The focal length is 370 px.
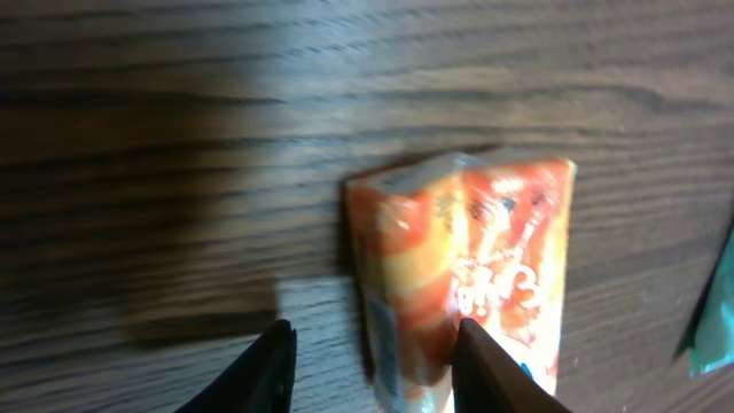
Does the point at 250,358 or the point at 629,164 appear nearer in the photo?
the point at 250,358

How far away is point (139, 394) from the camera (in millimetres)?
93

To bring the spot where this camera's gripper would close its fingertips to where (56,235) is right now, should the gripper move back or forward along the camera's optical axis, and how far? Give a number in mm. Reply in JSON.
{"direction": "back", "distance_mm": 18}

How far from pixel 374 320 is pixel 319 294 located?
0.057ft

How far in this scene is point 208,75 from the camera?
3.14 inches

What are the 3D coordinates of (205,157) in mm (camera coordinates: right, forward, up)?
(-37, 84, 11)

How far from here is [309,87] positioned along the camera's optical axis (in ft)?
0.29

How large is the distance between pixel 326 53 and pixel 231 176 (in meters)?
0.04

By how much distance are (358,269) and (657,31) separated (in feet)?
0.42

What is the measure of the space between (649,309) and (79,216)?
0.21 m

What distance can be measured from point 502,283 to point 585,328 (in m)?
0.08

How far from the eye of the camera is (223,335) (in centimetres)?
9.7

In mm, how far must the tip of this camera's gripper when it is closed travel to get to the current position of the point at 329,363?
24

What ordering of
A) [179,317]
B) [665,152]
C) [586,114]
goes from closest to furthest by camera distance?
[179,317] → [586,114] → [665,152]

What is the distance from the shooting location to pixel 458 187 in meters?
0.09

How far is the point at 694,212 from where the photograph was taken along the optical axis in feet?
0.53

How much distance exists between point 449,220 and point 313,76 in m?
0.05

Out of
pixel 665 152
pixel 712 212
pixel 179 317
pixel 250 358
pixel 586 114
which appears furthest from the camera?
pixel 712 212

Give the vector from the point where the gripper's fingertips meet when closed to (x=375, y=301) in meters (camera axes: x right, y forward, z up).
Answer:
(0.003, 0.000, 0.010)

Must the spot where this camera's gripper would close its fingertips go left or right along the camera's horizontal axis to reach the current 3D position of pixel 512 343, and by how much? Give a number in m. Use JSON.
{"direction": "right", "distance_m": 0.042}

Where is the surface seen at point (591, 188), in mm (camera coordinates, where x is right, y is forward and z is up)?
(80, 133, 7)

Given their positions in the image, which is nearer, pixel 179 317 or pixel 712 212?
pixel 179 317

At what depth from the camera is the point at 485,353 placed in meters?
0.07

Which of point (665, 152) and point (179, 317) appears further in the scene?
point (665, 152)

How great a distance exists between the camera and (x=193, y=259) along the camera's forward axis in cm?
8.9

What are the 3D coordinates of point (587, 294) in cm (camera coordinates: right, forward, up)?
(8.8, 14.9, -3.5)

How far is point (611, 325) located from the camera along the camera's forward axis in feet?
0.53
